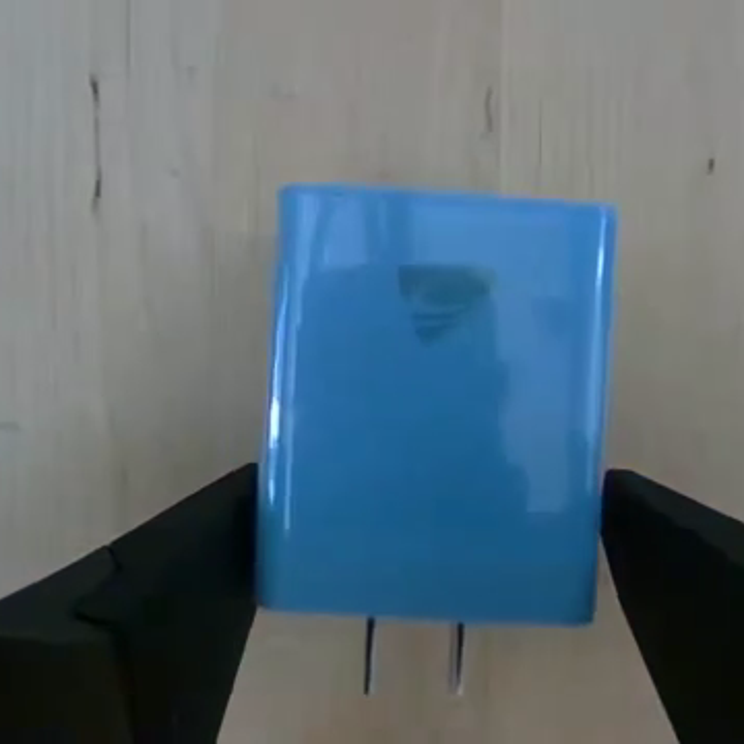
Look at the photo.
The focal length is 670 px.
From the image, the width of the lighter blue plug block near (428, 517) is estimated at 4.2 centimeters.
